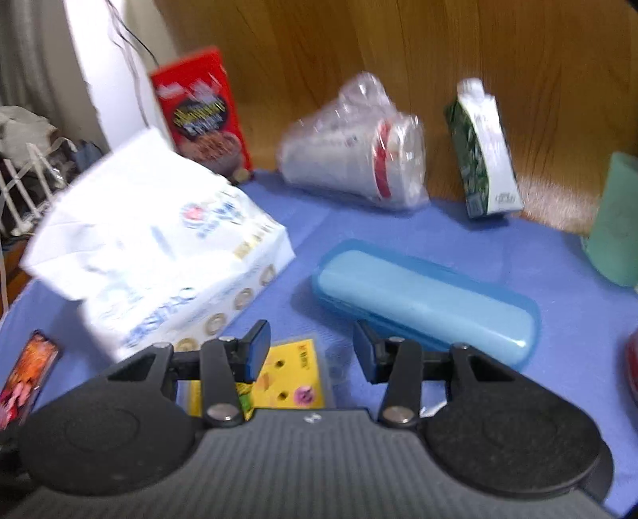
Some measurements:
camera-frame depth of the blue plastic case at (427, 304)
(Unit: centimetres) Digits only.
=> 13.9
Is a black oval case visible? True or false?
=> False.
